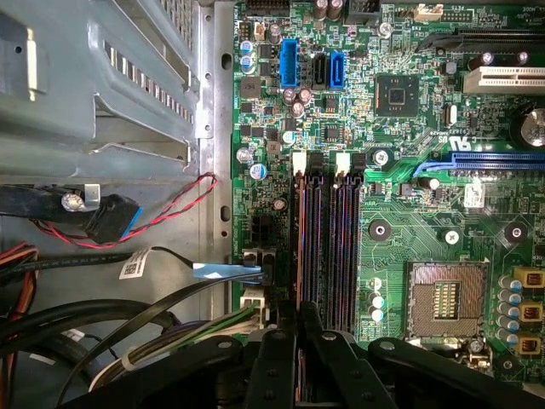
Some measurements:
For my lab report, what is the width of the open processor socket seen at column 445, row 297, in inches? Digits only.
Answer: 1.6
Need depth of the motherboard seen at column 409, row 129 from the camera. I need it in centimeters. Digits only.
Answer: 17.8
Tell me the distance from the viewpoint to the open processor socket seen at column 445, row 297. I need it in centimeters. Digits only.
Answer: 18.4
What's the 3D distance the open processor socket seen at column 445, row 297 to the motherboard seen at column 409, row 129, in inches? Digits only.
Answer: 3.7
